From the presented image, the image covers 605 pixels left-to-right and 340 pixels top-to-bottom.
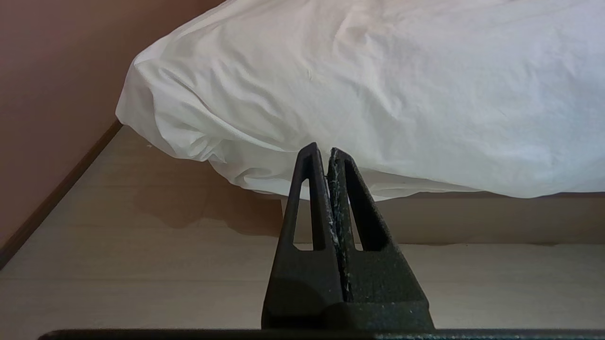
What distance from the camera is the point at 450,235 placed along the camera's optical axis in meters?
0.93

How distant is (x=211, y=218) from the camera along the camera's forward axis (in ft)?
3.46

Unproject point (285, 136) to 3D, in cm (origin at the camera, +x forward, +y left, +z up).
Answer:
(57.3, 3.4, 6.6)

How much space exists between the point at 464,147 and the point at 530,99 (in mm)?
127

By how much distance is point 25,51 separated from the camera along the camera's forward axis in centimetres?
102.3

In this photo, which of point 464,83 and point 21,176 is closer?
point 464,83

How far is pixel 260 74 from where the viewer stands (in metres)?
0.55

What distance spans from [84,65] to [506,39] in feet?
4.89

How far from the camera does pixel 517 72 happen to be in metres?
0.52

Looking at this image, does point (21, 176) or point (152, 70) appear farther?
point (21, 176)

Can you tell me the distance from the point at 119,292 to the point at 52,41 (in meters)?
0.95

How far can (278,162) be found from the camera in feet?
2.14

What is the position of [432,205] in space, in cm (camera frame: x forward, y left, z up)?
(83.0, -34.8, -9.0)

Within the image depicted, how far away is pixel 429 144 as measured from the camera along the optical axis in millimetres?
549

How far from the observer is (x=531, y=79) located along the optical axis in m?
0.51

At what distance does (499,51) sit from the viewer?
1.736ft

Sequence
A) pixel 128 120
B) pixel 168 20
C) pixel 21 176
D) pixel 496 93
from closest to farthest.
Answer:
pixel 496 93, pixel 128 120, pixel 21 176, pixel 168 20

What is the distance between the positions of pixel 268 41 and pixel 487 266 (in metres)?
0.87

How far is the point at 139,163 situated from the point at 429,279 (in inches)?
46.60

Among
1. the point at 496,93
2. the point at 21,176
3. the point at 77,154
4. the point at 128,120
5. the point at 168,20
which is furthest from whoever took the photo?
the point at 168,20

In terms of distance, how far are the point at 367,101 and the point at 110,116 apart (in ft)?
4.46

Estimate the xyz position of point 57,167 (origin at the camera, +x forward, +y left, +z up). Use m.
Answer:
(1.144, 0.926, 0.016)
